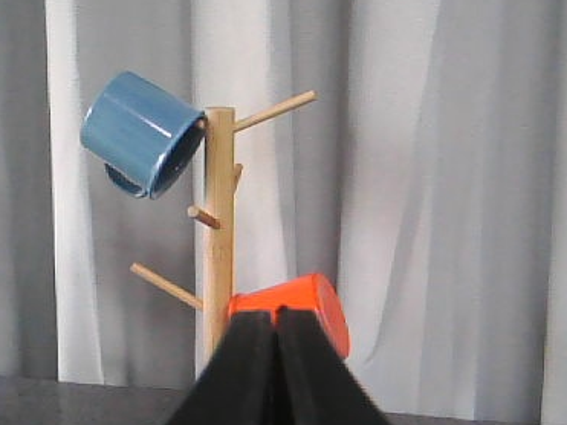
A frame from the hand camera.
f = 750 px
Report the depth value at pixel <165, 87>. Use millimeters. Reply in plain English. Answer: Pixel <165, 87> sits about 684 millimetres away.
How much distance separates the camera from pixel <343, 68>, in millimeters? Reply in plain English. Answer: Looks like 646 millimetres.
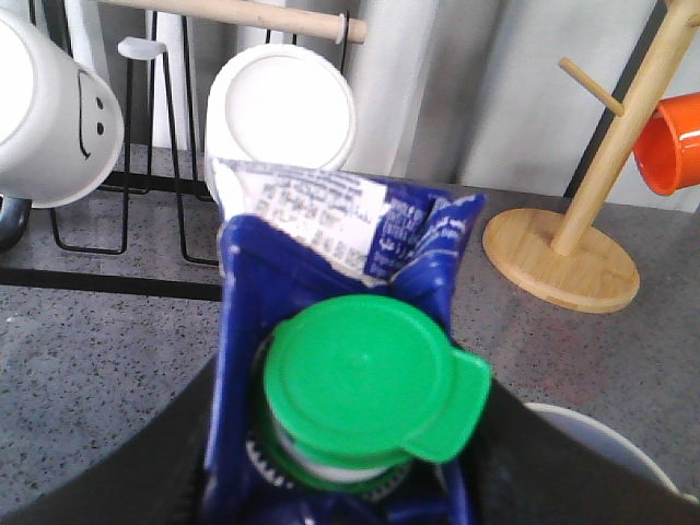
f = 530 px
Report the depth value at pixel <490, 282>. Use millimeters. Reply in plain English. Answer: Pixel <490, 282> sits about 429 millimetres away.
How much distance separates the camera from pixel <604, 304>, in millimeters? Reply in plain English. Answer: Looks like 407 millimetres.
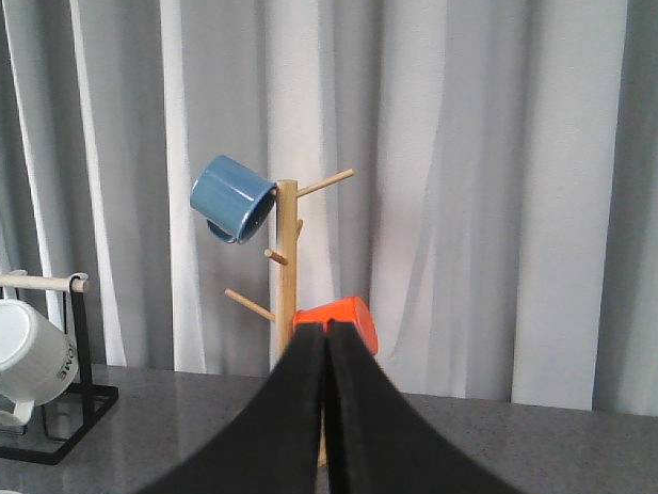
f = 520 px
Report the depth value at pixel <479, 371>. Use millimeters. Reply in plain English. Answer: Pixel <479, 371> sits about 695 millimetres away.
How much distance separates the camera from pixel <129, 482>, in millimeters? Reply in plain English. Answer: Looks like 532 millimetres.
